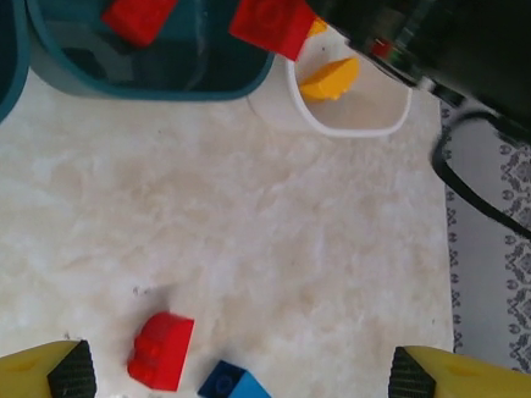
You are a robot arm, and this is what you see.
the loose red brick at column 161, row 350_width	3.7 centimetres
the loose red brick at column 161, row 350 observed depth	30.5 centimetres
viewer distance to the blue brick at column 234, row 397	34.0 centimetres
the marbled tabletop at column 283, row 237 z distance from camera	42.0 centimetres
